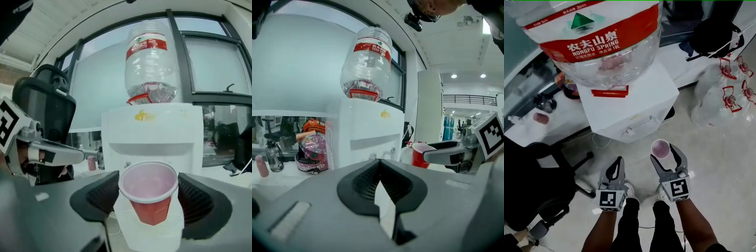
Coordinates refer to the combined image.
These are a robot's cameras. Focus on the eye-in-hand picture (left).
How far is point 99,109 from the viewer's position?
111.6 cm

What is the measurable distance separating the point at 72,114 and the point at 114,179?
2.498 feet

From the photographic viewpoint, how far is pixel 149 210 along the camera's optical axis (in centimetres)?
6.5

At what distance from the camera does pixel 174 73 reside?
0.862 ft

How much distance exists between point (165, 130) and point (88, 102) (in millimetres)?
1231

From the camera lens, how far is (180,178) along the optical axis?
0.069 metres

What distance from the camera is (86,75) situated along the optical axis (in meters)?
1.251

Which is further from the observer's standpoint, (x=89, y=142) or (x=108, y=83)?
(x=89, y=142)

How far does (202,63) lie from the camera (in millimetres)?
565

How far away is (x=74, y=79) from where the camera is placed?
1383 millimetres

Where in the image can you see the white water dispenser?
(153, 133)

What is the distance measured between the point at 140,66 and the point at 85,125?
1144 mm

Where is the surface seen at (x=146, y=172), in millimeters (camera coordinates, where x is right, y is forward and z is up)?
(23, 98, -57)

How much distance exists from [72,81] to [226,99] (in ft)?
6.776

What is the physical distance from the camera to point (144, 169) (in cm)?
10.0

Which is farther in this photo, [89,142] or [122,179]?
[89,142]

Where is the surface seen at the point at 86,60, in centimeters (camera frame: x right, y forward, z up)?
(-69.5, 128.4, 104.6)

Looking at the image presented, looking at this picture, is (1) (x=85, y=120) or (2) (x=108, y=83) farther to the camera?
(1) (x=85, y=120)

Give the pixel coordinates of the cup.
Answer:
[149,197]
